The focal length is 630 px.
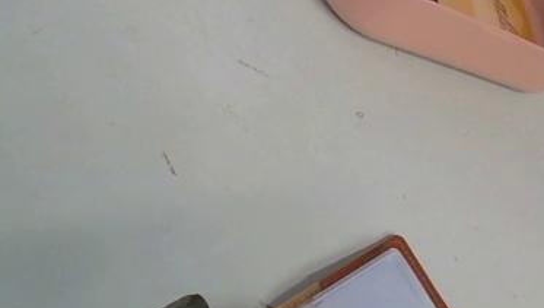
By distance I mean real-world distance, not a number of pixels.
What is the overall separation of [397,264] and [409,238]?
2.9 cm

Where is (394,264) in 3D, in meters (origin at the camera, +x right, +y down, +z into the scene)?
(0.054, 0.049, 0.269)

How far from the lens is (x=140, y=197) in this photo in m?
0.25

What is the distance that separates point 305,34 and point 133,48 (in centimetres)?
8.9

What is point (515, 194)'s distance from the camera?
34.6 cm

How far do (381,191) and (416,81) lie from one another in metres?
0.08

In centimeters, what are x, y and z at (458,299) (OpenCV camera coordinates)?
(9.1, 7.1, 29.1)

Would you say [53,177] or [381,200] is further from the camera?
[381,200]

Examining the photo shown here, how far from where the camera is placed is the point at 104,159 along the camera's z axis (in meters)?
0.25

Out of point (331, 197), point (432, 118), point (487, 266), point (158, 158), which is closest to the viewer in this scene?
point (158, 158)

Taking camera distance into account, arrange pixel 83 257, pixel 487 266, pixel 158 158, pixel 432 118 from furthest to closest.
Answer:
pixel 432 118 > pixel 487 266 > pixel 158 158 > pixel 83 257

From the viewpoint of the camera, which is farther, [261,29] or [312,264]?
[261,29]

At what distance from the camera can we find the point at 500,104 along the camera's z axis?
378 millimetres

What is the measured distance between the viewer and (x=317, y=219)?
27.7 centimetres

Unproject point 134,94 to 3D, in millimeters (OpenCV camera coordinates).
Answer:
(-52, -22, 267)

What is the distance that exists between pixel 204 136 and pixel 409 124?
0.381 feet

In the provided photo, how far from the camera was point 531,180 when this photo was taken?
0.36 m

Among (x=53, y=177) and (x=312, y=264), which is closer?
(x=53, y=177)

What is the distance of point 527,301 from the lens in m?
0.31

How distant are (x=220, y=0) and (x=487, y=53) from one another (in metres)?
0.15

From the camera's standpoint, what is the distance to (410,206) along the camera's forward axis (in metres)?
0.30

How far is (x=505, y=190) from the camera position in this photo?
0.34m
